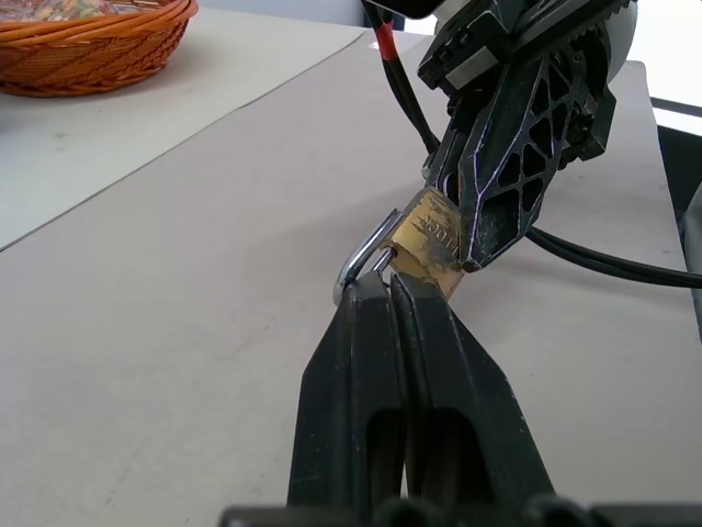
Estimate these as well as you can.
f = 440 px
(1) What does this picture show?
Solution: Two black robot grippers meet at a brass padlock with a silver shackle above a pale tabletop, with a woven basket in the background.
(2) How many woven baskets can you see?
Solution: One
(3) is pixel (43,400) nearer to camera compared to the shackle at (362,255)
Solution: No
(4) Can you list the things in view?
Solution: Padlock, two black grippers, black cables, orange woven basket, pale table
